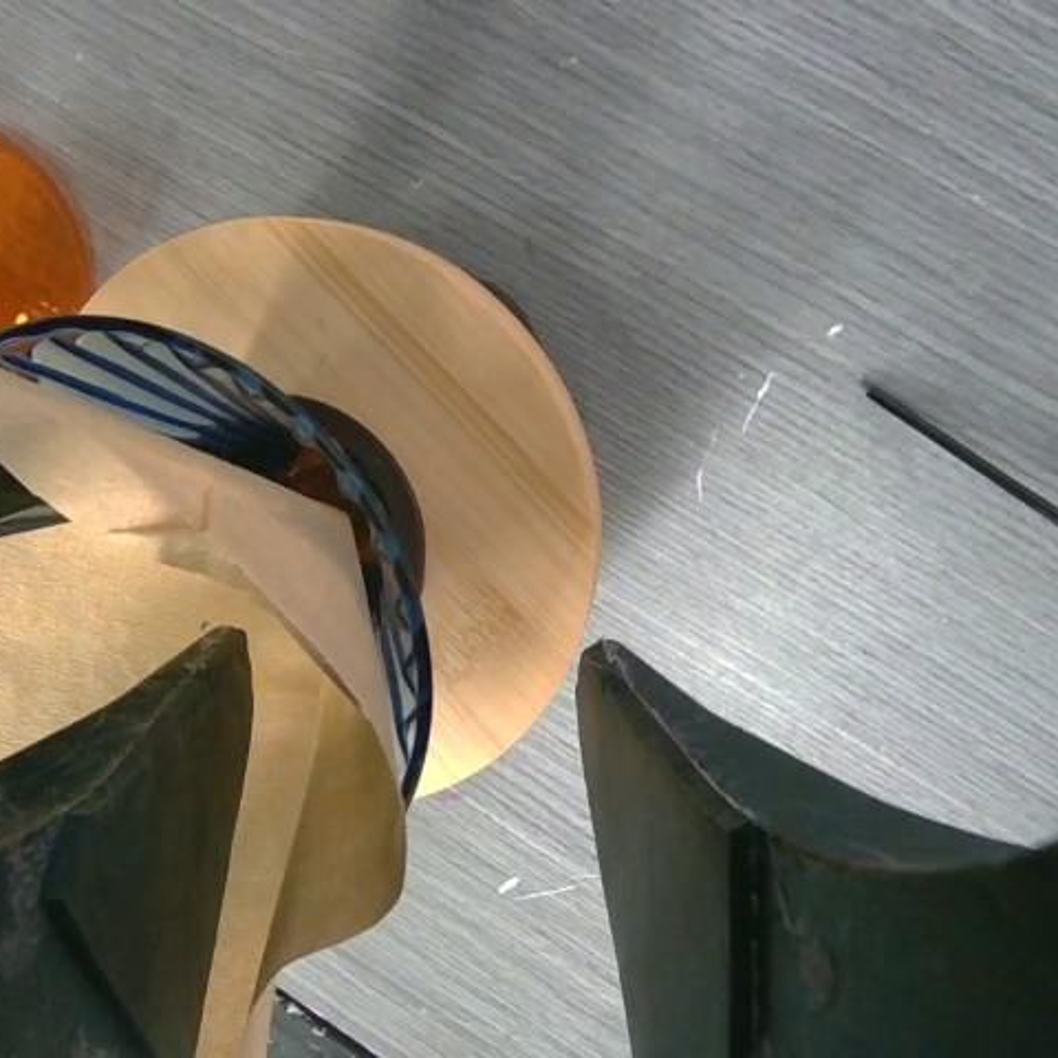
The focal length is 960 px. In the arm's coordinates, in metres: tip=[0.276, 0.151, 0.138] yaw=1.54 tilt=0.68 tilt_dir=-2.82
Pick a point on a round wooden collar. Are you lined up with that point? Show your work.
Round wooden collar: at (329, 303)
Spot straight below the gripper: (464, 592)
Offset right in the picture ~ -0.025 m
Offset up in the picture ~ 0.053 m
Picture right, in the arm's axes = (cos(yaw), sin(yaw)) = (cos(1.54), sin(1.54)) = (0.031, 1.000)
Picture up, in the arm's axes = (-sin(yaw), cos(yaw)) = (-1.000, 0.031)
Move = offset right * picture right + offset up * picture up = -0.025 * (0.031, 1.000) + 0.053 * (-1.000, 0.031) = (-0.054, -0.023) m
New position = tip + move = (0.276, 0.151) + (-0.054, -0.023) = (0.222, 0.128) m
Distance to move = sqrt((-0.054)**2 + (-0.023)**2) = 0.059 m
Lined up (within 0.02 m)? 0.059 >= 0.02, so no
